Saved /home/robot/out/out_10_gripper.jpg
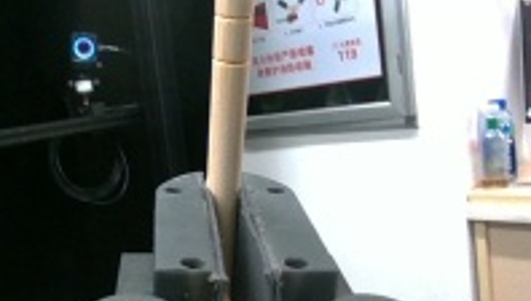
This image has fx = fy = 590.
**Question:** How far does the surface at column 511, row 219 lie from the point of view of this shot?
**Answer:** 1.45 m

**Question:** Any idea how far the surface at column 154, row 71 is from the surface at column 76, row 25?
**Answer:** 0.24 m

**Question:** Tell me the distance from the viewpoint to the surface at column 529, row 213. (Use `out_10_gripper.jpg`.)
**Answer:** 1.42 m

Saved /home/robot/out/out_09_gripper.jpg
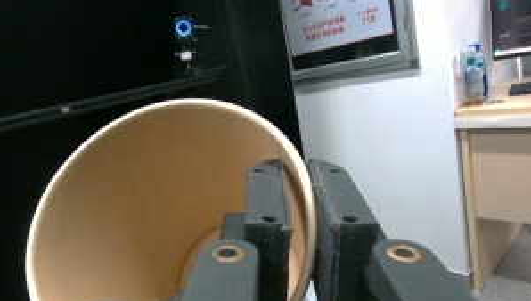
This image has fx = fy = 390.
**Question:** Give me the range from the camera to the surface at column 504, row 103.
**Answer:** 1.33 m

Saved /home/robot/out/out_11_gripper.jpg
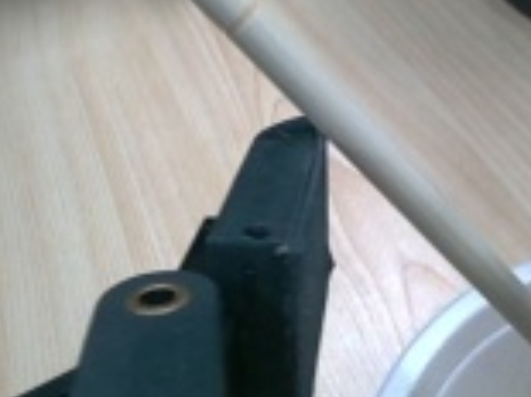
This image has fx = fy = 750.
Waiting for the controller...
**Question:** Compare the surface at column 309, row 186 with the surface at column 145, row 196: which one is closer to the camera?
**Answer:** The surface at column 309, row 186

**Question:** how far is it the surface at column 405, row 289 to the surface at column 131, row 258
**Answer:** 0.09 m

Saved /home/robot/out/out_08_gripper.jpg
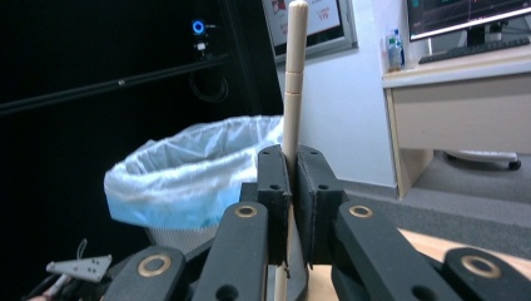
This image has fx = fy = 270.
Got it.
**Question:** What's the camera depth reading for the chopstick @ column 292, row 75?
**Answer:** 0.09 m

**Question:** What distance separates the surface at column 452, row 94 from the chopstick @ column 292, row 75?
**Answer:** 1.47 m

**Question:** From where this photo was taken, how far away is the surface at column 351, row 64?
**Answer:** 1.51 m

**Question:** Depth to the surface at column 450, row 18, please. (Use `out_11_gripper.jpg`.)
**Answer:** 0.33 m

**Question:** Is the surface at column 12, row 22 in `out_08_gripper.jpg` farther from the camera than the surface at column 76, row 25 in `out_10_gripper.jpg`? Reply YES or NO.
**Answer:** NO

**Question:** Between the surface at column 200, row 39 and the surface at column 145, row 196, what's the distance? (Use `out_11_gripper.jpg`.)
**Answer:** 0.10 m

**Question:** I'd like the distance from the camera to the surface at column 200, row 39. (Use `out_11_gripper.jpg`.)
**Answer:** 0.35 m

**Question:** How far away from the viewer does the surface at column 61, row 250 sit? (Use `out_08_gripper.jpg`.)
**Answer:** 1.19 m

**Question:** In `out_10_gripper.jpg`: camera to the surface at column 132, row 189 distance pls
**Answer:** 1.67 m

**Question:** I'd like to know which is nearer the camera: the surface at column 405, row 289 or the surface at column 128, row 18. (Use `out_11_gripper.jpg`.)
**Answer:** The surface at column 405, row 289

